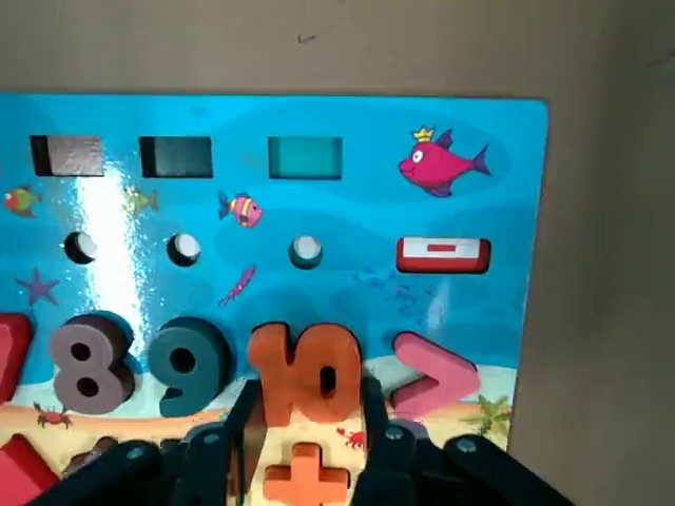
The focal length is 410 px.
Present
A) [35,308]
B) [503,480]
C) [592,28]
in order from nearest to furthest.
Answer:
[503,480] < [592,28] < [35,308]

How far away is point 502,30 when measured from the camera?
0.433ft

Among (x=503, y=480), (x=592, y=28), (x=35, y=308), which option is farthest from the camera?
(x=35, y=308)

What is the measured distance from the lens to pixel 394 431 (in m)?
0.107

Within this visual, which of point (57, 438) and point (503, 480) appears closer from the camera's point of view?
point (503, 480)

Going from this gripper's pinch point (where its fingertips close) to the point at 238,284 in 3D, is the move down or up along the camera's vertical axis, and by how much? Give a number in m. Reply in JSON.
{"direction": "up", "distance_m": 0.044}

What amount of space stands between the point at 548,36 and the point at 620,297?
97mm

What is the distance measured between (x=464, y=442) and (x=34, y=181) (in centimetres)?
16.4

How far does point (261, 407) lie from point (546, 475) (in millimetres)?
126

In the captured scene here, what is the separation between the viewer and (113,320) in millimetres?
156

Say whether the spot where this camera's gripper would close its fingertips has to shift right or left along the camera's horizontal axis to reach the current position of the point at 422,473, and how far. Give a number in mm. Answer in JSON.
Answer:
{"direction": "right", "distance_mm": 28}

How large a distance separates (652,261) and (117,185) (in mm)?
196

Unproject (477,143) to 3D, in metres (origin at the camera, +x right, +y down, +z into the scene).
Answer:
(0.047, -0.037, 0.137)

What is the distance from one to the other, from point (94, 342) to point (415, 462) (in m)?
0.123

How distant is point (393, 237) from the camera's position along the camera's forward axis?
145mm

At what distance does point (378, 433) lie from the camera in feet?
0.357

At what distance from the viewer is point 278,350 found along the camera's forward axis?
0.147m

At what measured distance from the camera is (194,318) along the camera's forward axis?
154 millimetres

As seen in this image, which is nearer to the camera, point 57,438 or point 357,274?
point 357,274

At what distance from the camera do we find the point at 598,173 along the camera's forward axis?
142 mm

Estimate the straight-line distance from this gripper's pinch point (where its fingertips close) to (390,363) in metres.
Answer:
0.031

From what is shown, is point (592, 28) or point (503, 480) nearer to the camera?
point (503, 480)

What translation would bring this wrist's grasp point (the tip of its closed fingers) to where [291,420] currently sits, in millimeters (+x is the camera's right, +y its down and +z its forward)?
(-10, 12, 8)

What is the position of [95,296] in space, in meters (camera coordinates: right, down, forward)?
(-0.093, 0.016, 0.154)

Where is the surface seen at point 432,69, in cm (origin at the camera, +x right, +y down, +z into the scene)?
(3.1, -6.2, 13.5)

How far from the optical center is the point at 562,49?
0.133 m

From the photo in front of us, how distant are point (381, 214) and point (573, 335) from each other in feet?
0.292
